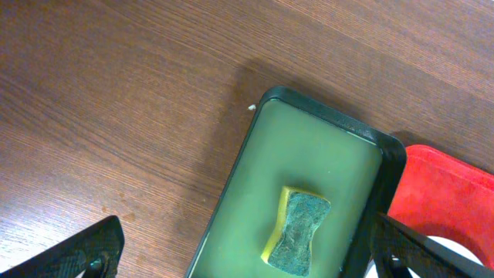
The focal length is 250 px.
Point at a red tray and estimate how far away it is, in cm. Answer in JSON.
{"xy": [443, 201], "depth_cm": 33.7}
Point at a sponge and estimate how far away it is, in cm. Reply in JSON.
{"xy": [304, 208], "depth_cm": 29.1}
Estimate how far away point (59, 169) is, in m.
0.288
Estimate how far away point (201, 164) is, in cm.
30.7
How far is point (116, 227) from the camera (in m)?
0.091
